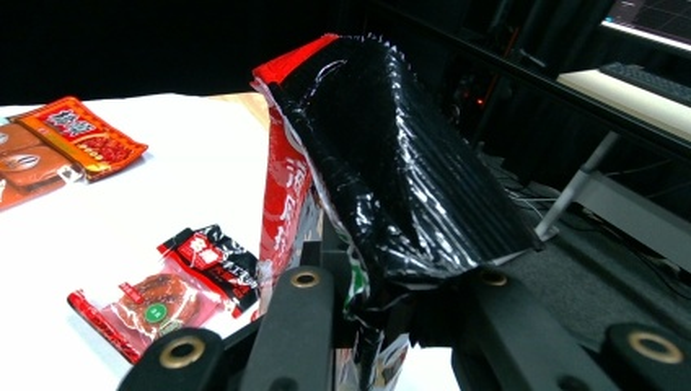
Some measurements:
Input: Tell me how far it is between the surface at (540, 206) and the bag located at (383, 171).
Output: About 199.2 cm.
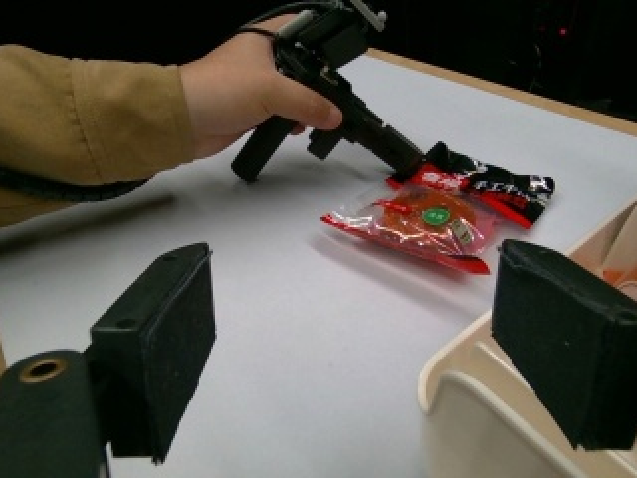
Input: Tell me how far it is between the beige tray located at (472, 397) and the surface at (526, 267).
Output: About 4.9 cm.
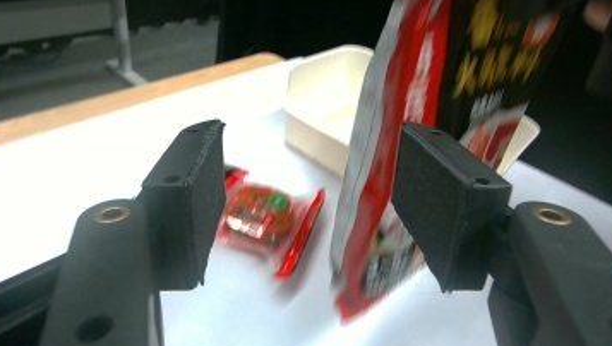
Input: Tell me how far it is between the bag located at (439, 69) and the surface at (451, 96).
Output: About 2.0 cm.
